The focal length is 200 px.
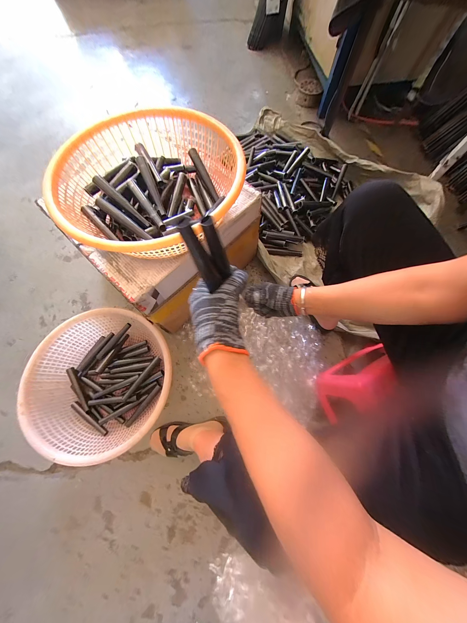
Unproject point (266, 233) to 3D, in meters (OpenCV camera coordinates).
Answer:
(0.129, -0.308, 0.803)

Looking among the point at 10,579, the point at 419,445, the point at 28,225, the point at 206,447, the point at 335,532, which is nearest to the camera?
the point at 335,532

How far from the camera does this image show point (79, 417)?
626mm

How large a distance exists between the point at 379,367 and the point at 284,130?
1.185 metres

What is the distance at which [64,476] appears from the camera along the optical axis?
59.0cm

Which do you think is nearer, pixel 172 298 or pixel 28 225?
pixel 172 298

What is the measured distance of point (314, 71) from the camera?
1103 mm

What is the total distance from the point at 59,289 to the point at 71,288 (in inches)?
1.76

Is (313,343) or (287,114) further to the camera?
(287,114)

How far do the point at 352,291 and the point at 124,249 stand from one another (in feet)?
1.348

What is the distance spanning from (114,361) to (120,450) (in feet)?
0.881

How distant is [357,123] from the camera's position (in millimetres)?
1059

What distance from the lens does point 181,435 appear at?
0.548m

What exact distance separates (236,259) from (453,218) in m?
1.025

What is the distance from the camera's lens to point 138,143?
1.702ft

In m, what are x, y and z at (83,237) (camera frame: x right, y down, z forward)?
(-0.268, -0.132, 0.362)

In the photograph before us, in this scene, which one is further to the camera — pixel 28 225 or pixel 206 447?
pixel 28 225

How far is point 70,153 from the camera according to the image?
453mm

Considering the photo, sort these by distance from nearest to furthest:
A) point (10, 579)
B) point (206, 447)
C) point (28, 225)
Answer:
point (206, 447) → point (10, 579) → point (28, 225)

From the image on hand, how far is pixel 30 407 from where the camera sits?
0.549 meters

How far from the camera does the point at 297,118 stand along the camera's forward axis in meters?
1.076

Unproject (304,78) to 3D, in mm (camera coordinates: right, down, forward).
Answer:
(396, -1297, 1130)

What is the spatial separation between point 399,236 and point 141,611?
1.044m
